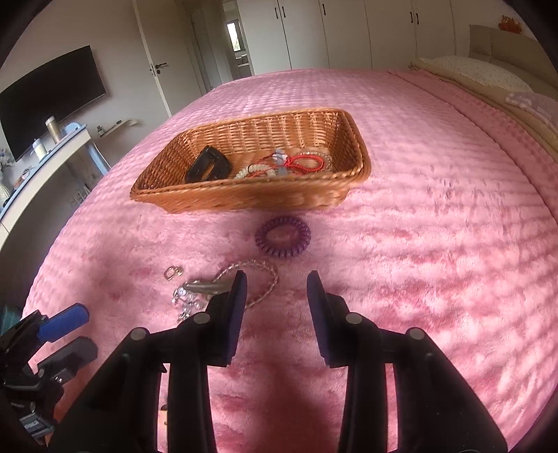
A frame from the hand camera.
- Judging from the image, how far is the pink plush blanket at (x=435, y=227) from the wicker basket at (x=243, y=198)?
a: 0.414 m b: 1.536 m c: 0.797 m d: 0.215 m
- d
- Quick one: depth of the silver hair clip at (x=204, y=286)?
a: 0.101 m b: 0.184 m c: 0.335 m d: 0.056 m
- b
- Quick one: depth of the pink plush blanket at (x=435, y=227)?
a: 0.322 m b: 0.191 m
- b
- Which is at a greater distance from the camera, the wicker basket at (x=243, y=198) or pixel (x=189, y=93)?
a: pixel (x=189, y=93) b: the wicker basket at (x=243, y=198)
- a
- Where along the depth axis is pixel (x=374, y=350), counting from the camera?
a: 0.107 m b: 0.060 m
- b
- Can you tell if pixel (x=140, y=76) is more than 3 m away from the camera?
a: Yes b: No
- b
